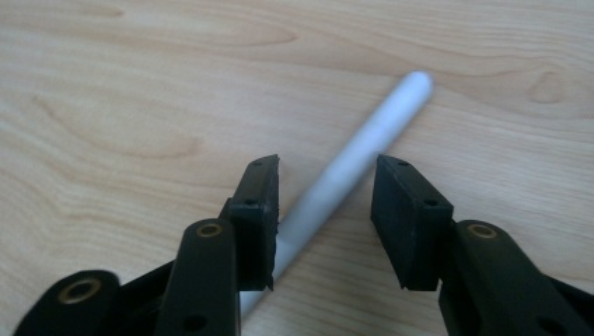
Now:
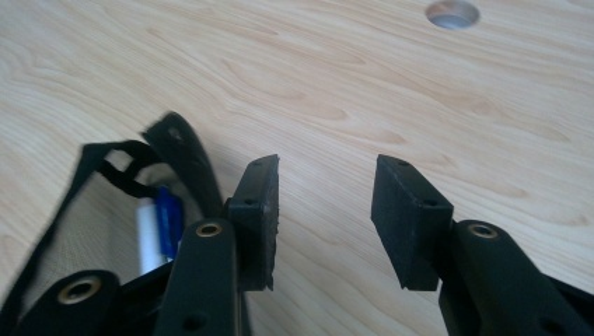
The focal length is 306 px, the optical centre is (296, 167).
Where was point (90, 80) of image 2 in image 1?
out of view
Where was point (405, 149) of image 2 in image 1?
hidden
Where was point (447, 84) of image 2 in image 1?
[463, 48]
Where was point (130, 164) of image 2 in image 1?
out of view
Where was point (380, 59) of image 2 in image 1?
[322, 22]
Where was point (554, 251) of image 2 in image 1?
out of view
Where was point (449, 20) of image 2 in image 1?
out of view
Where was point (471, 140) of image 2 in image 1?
[545, 170]
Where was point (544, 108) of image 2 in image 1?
out of view
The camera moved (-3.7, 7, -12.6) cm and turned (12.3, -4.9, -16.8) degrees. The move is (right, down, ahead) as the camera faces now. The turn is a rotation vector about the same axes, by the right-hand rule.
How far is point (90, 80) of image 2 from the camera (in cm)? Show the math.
Match in image 1: out of view, so can't triangulate
Depth by eye ≈ 30.7 cm
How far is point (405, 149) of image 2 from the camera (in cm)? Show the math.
Match in image 1: hidden, so can't triangulate
Depth by eye ≈ 22.3 cm
